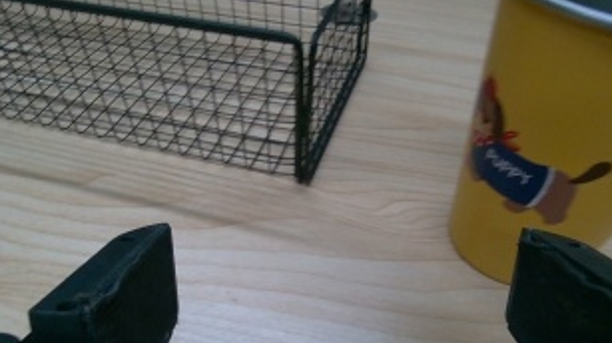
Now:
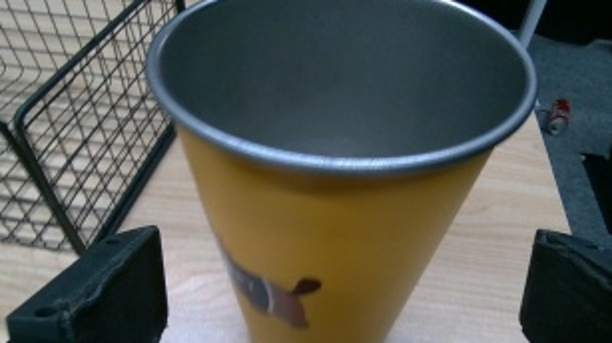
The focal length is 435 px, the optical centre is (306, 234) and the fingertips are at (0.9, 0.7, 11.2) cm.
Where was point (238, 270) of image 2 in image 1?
[519, 164]
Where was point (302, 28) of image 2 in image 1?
out of view
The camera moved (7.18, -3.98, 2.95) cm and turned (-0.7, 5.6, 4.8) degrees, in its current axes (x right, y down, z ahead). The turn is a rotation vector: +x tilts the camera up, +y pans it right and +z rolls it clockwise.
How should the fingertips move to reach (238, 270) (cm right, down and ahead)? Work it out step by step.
In image 1: (519, 164)
Lens distortion: small
Without the rotation = (519, 164) rotated by (0.7, -5.6, -4.8) degrees = (463, 146)
Shift in x = 463 - 238 = 225 px
Pixels from centre = 463 - 306 = 157 px
Depth = (focal length * move right - pixels from centre * move ahead) / shift = (435 * 7.18 - 157 * 2.95) / 225 = (3123.3 - 463.15) / 225 = 2660.15 / 225 = 11.8 cm
Right of the camera = (x - centre x) * depth / focal length = (238 - 306) * 11.8 / 435 = -1.8 cm
Down from the camera = (y - centre y) * depth / focal length = (270 - 234) * 11.8 / 435 = 1.0 cm
Offset = (right, down, depth) - fingertips = (-1.8, 1.0, 11.8) - (0.9, 0.7, 11.2) = (-2.7, 0.3, 0.6) cm
Between the fingers? maybe
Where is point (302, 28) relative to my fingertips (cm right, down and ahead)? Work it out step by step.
In image 1: out of view, so can't triangulate
Depth by eye ~ 12.9 cm
Right of the camera = (x - centre x) * depth / focal length = (302 - 306) * 12.9 / 435 = -0.1 cm
Down from the camera = (y - centre y) * depth / focal length = (28 - 234) * 12.9 / 435 = -6.1 cm
Offset = (right, down, depth) - fingertips = (-0.1, -6.1, 12.9) - (0.9, 0.7, 11.2) = (-1.0, -6.8, 1.7) cm
Between the fingers? no
